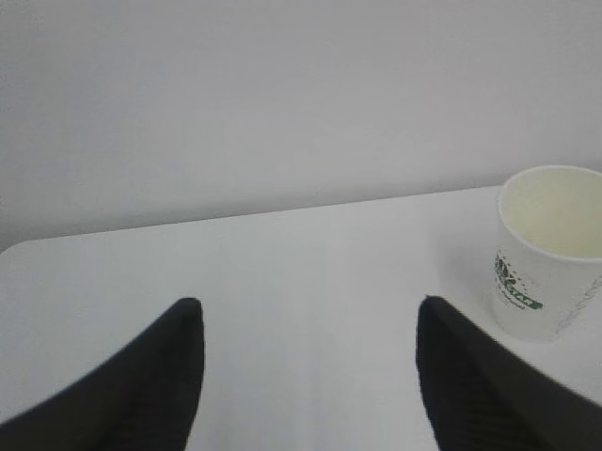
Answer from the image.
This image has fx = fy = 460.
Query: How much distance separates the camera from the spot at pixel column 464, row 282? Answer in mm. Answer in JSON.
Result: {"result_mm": 398}
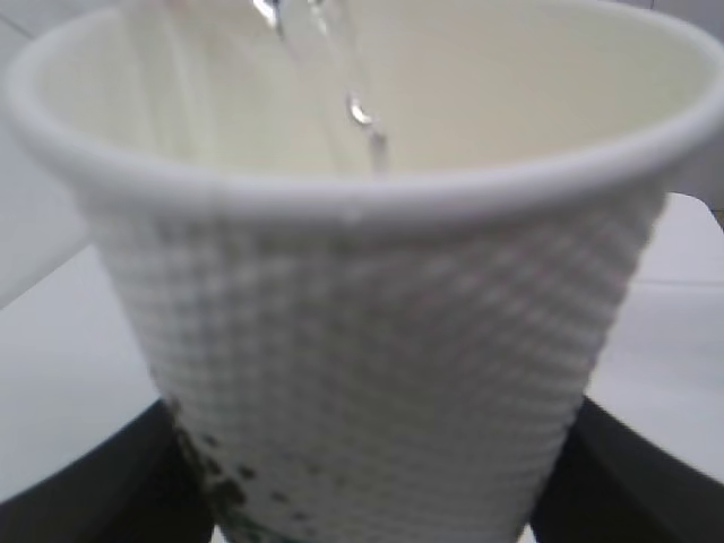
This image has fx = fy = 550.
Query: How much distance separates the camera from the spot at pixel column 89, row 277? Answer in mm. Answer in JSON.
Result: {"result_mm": 488}
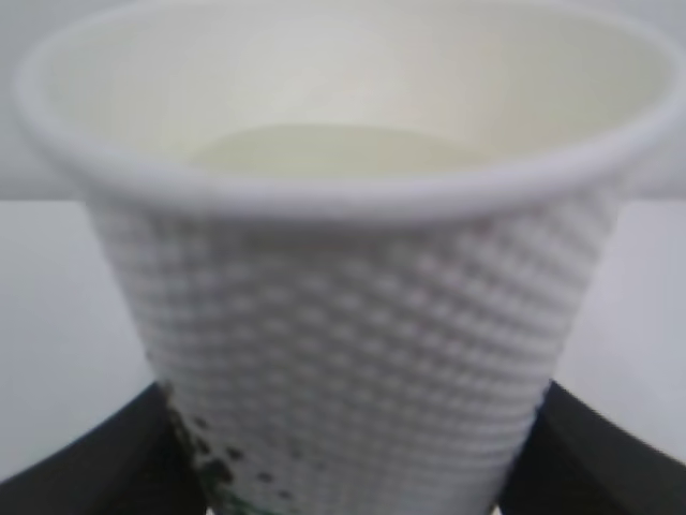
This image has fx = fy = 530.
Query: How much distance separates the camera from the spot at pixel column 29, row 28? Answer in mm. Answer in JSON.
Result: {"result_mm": 249}
